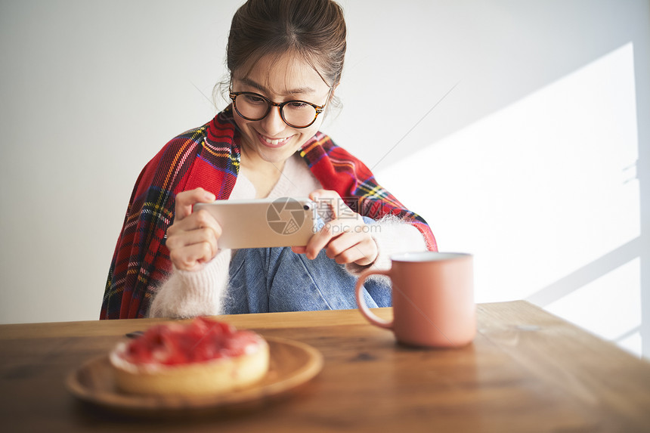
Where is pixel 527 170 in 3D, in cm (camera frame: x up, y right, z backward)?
(23, 102, -256)

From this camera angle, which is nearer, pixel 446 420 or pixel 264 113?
pixel 446 420

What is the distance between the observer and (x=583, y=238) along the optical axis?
2590 mm

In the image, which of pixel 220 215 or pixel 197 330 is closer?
pixel 197 330

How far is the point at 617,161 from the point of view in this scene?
256 cm

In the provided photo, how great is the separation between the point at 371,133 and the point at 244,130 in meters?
1.27

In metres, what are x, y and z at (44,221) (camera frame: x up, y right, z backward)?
(-0.02, -1.27, -2.29)

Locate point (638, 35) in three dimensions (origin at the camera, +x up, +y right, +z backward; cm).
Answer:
(90, 156, -251)

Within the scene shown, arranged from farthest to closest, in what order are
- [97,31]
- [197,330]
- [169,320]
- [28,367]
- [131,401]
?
[97,31] > [169,320] > [28,367] > [197,330] > [131,401]

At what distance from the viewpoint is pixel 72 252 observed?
231 cm

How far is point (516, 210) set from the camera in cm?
256

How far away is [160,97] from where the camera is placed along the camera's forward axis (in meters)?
2.30

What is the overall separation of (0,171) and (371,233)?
200 cm

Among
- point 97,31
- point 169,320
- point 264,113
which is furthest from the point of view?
point 97,31

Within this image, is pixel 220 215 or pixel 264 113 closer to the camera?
pixel 220 215

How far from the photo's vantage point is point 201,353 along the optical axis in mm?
430

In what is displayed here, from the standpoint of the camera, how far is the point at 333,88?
134 centimetres

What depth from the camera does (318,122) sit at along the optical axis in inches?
50.6

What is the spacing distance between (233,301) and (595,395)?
0.77 m

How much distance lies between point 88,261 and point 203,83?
0.97 metres

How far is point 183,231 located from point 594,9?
250 cm

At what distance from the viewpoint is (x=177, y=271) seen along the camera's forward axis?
0.93m

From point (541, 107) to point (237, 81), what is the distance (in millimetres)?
1873
